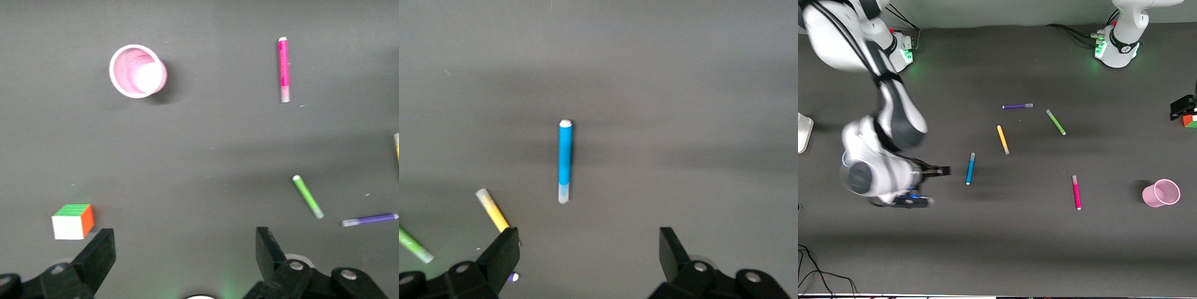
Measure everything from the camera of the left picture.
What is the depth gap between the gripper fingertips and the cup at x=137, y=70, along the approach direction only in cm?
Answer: 36.6
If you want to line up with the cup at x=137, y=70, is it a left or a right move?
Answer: left
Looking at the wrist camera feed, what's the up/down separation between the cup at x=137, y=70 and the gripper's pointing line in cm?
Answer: 20.4 up
